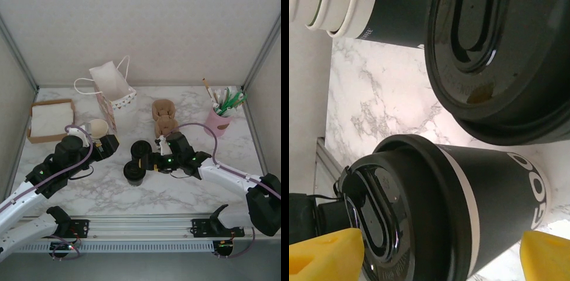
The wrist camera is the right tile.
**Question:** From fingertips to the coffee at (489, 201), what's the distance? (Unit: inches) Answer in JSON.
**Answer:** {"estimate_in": 1.3}

